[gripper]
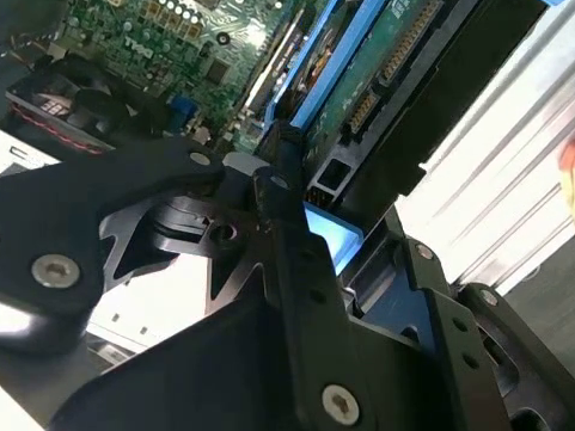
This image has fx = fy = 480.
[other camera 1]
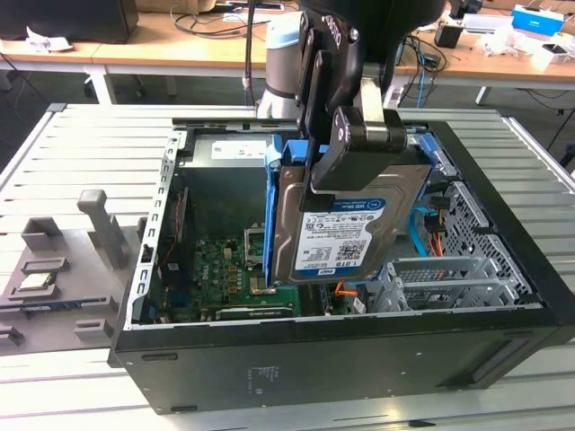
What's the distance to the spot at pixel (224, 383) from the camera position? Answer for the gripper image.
About 68 mm.
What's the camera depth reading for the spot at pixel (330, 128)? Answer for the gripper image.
About 136 mm.
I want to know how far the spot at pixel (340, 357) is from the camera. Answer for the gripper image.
About 71 mm.
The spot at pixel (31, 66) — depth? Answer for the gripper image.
About 362 mm.
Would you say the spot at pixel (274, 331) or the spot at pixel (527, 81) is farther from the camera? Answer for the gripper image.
The spot at pixel (527, 81).
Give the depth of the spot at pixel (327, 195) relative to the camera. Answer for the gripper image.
About 132 mm.
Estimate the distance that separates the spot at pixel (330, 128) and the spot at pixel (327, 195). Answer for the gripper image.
About 20 mm.
